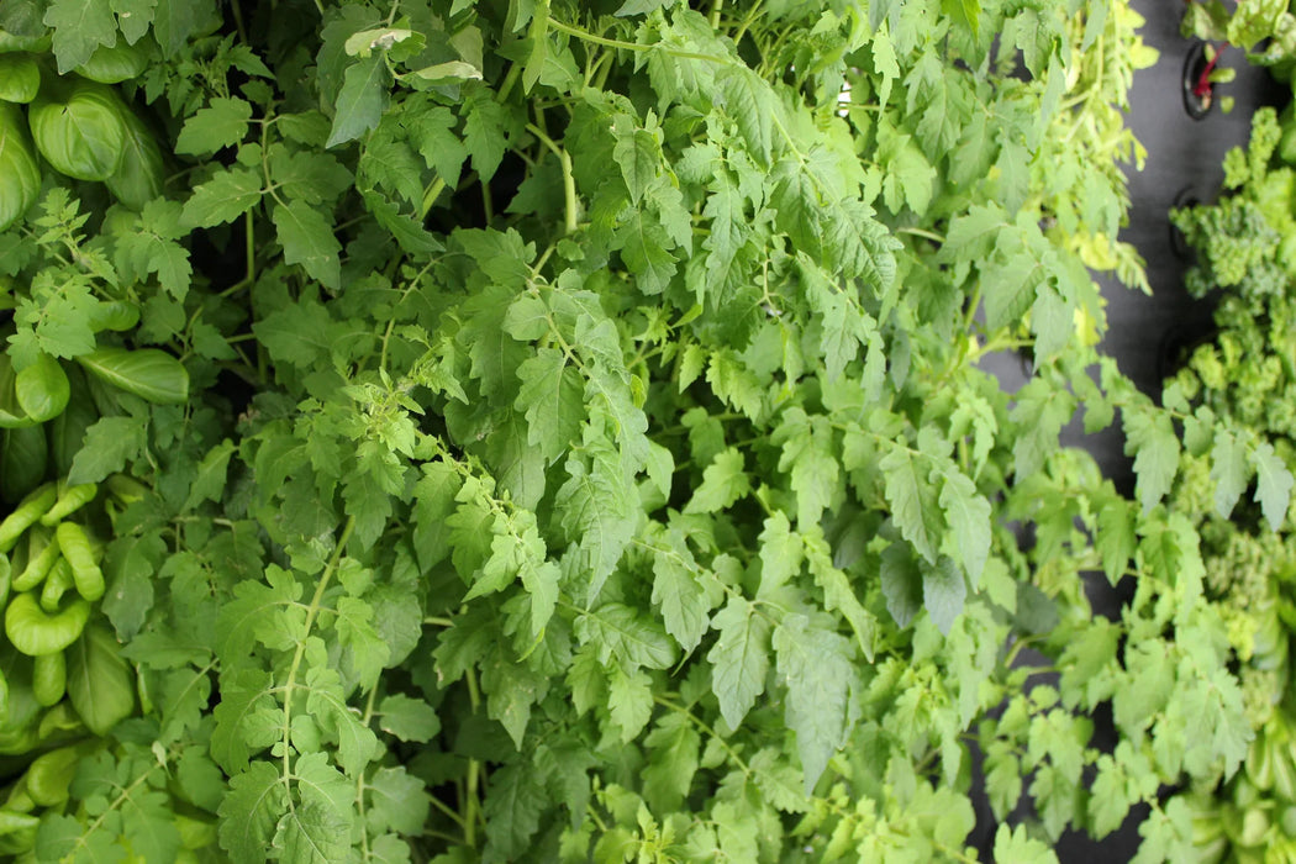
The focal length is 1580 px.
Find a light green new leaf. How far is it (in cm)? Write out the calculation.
Pixel: (814, 689)
Edges: (804, 616), (812, 791)
Apparent span = sqrt((812 - 804)**2 + (791 - 616)**2) = 175 px
True span ~ 8.6 cm
Depth = focal length * true span / apparent span = 1580 * 8.6 / 175 = 77.6 cm
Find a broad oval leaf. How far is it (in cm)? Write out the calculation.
Pixel: (140, 373)
Edges: (77, 358), (188, 386)
Apparent span = sqrt((188 - 77)**2 + (386 - 358)**2) = 114 px
True span ~ 5.7 cm
Depth = focal length * true span / apparent span = 1580 * 5.7 / 114 = 79.0 cm
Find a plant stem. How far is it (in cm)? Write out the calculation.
Pixel: (303, 643)
Edges: (284, 783), (348, 516)
Apparent span = sqrt((348 - 284)**2 + (783 - 516)**2) = 275 px
True span ~ 12.7 cm
Depth = focal length * true span / apparent span = 1580 * 12.7 / 275 = 73.0 cm
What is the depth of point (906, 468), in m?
0.810
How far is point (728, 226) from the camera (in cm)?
71.6
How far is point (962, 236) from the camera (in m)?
0.848
